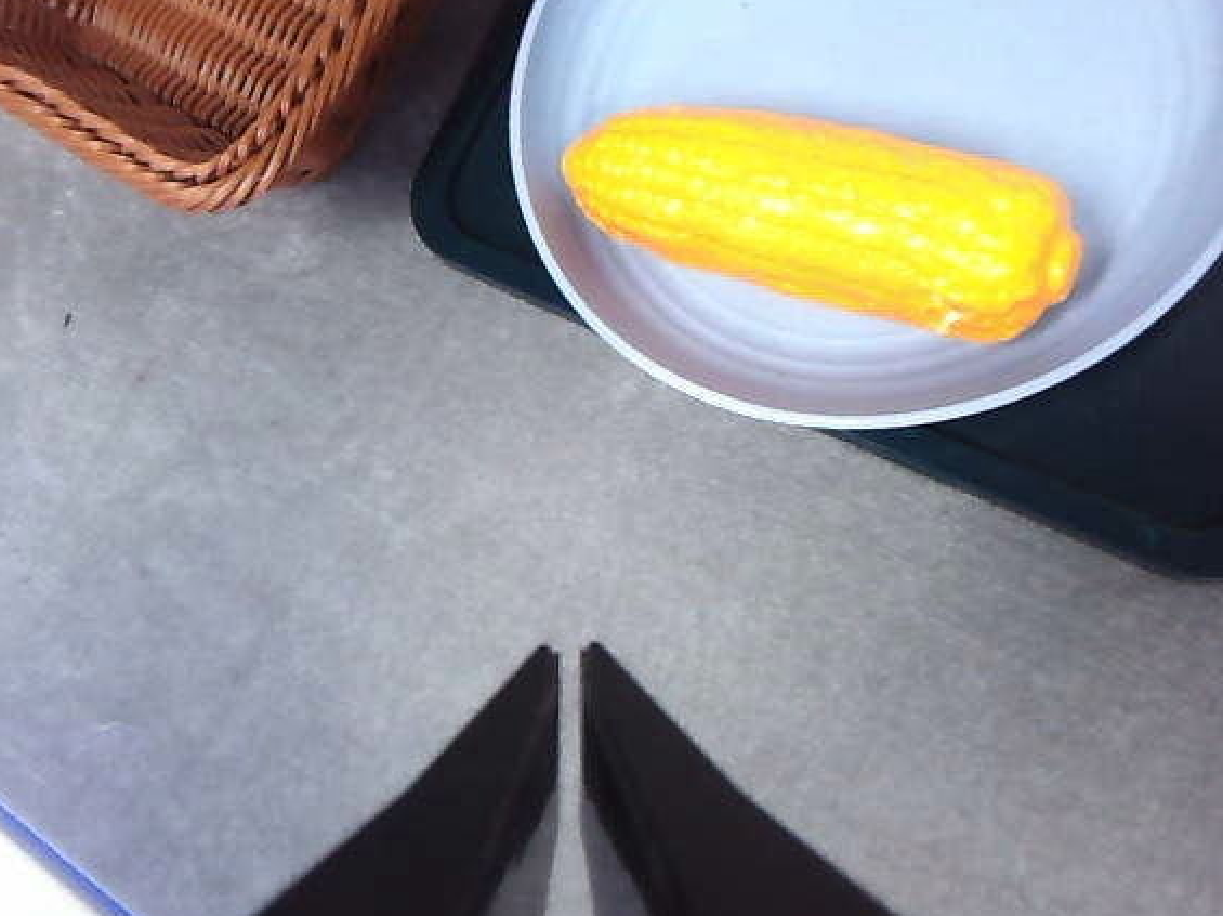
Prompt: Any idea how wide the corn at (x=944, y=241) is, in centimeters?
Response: 4.4

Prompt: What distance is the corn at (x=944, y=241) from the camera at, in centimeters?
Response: 22.8

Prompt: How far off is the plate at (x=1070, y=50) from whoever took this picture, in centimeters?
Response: 27.1

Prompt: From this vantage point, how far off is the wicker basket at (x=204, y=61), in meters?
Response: 0.353

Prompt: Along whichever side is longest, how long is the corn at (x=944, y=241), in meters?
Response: 0.135

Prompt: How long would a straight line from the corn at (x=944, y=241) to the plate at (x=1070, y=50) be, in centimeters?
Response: 9.0

